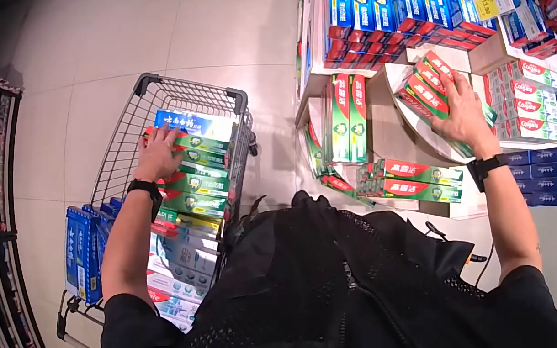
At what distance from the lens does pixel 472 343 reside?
5.96 inches

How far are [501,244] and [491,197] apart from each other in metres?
0.089

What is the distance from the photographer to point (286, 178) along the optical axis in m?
1.522

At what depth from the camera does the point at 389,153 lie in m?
0.919

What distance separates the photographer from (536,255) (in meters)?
0.284

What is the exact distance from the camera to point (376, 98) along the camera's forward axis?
91.5 cm

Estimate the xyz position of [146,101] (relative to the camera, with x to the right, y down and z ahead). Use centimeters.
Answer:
(-43.7, -23.0, 81.9)

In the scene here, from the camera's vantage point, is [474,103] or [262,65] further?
[262,65]

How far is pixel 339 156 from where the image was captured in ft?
2.292

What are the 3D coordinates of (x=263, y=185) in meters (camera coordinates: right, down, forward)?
(-0.081, 0.063, 1.517)

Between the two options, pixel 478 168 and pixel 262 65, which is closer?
pixel 478 168

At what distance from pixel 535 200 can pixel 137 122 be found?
129.2cm

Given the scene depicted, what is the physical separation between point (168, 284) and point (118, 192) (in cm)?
37.2

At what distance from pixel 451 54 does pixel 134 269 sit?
0.840m

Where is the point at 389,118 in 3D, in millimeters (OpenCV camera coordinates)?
(385, -197, 912)

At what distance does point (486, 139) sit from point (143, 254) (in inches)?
24.86

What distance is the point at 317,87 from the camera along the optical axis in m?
0.880

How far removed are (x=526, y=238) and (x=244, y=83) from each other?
1.513 meters

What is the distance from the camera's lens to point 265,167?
151.8 cm

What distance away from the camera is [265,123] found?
1532 mm
